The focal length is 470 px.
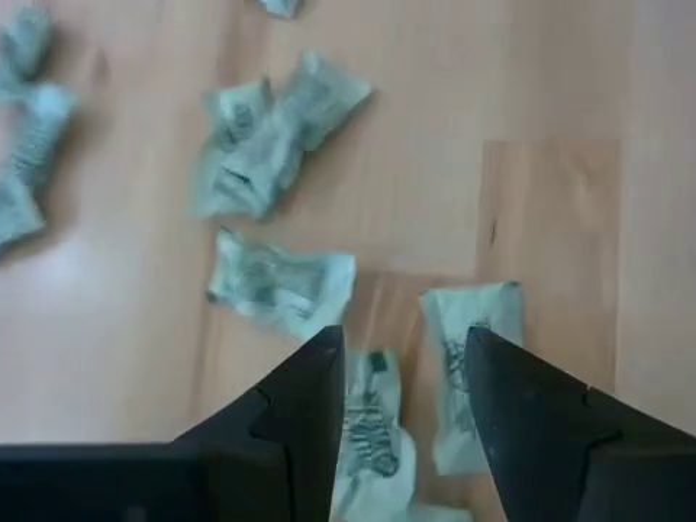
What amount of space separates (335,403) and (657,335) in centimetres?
10.7

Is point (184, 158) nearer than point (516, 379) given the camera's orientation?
No

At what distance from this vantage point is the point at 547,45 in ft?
0.524

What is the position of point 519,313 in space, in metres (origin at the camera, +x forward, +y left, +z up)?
(0.148, -0.055, -0.017)

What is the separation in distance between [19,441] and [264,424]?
7.46 inches

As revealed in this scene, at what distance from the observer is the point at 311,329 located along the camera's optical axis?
164 mm

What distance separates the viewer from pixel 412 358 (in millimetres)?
156

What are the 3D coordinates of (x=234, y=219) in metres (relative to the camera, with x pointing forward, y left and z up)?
(0.182, 0.044, 0.016)

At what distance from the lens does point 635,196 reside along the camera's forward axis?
0.474 feet

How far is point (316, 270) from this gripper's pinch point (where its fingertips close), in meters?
0.065

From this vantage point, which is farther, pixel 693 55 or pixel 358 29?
pixel 358 29

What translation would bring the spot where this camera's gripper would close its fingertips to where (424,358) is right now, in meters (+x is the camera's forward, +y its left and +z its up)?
(0.046, -0.012, -0.012)

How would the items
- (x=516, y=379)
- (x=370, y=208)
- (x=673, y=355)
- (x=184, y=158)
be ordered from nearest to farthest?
(x=516, y=379) → (x=673, y=355) → (x=370, y=208) → (x=184, y=158)

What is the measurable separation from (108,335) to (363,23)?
0.159 meters

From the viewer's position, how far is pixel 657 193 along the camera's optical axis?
143 mm

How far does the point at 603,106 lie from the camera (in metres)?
0.151

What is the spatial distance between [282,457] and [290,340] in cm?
11.4

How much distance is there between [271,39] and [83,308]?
13.5 cm

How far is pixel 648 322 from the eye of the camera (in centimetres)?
13.8

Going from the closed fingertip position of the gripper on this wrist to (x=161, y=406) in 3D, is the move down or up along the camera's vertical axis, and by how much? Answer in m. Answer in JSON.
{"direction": "down", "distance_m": 0.035}

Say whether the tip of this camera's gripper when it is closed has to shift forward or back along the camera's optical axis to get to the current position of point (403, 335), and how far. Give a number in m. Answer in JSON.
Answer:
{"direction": "forward", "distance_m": 0.049}

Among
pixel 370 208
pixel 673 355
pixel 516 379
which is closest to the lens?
pixel 516 379

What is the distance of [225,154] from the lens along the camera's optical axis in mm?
178

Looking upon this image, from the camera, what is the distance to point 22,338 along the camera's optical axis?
0.667 feet

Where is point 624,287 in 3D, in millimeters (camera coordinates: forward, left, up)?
(141, -85, -8)

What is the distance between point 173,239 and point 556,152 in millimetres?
146
